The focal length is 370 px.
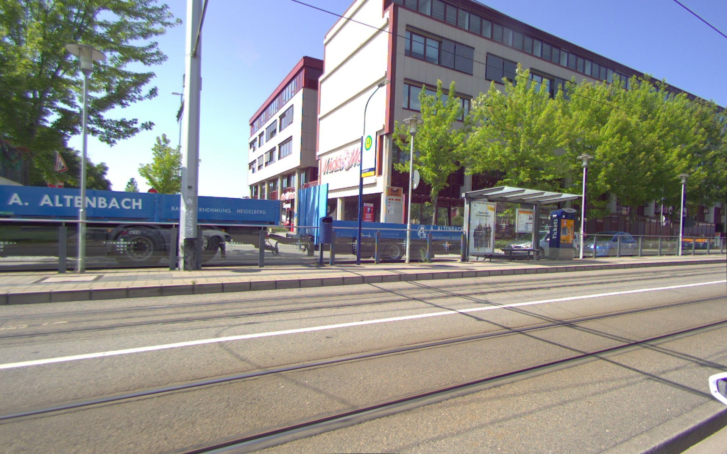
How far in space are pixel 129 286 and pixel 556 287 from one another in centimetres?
852

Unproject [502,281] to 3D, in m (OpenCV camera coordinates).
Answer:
(3.24, 1.19, 8.88)

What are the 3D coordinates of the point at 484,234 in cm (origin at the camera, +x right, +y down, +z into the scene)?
(432, 17, 1356)

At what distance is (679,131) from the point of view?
94.9ft

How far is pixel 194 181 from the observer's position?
8704mm

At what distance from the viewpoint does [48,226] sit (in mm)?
8933

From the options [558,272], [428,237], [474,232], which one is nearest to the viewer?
[558,272]

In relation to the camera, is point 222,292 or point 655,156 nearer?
point 222,292

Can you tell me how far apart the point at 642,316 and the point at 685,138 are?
27.4 meters

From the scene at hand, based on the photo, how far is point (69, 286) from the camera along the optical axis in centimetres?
595

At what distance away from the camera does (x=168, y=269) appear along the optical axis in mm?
8139

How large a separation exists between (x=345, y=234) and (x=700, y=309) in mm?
8683

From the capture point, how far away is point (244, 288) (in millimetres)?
7111

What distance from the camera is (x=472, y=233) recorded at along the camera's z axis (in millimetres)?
13256

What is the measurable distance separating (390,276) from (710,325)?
554 centimetres

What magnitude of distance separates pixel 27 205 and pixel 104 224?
1.64m

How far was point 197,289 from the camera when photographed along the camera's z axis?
6.70m

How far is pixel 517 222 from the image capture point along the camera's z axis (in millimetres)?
14566

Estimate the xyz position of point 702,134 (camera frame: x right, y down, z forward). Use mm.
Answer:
(26951, -7360, 29827)

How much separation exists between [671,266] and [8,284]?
18.7 m

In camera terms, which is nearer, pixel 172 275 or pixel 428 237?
pixel 172 275

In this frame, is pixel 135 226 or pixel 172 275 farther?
pixel 135 226

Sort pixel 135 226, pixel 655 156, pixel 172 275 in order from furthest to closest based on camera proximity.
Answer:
pixel 655 156 → pixel 135 226 → pixel 172 275
